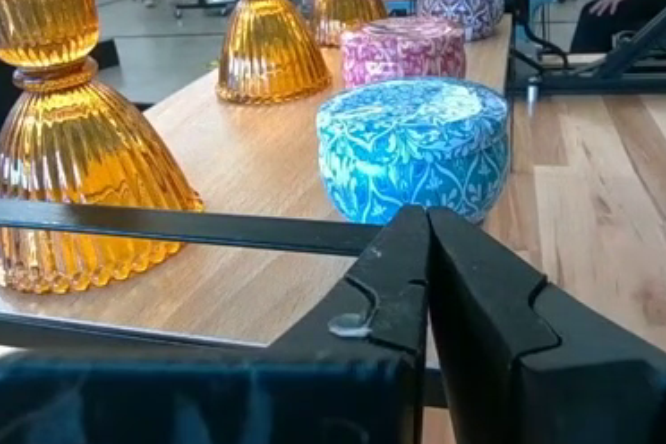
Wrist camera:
Measured from the fingertips, the blue holder at (416, 151) is 51 millimetres away.
